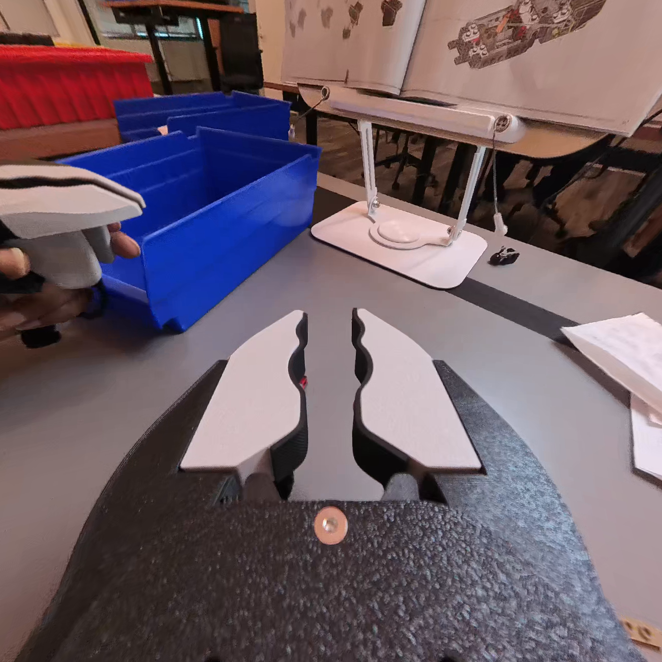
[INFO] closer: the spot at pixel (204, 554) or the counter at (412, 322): The spot at pixel (204, 554).
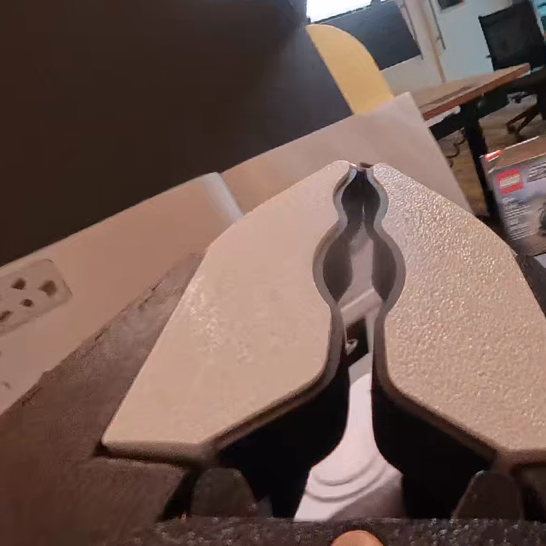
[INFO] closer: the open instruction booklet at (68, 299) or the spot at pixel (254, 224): The spot at pixel (254, 224).
